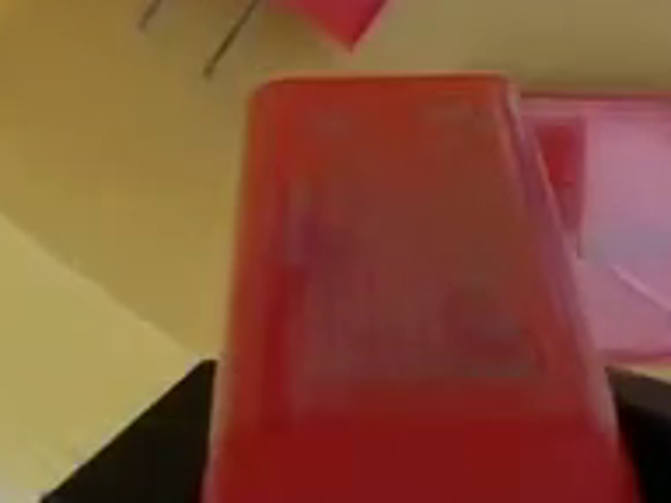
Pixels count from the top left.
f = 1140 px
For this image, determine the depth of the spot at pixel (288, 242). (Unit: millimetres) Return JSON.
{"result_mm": 88}
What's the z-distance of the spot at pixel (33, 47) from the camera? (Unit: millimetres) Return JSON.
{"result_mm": 195}
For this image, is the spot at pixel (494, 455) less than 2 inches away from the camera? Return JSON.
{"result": false}
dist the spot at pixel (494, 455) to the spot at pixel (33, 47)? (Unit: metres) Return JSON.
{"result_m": 0.147}
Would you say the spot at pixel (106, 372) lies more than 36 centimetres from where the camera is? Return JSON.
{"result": false}
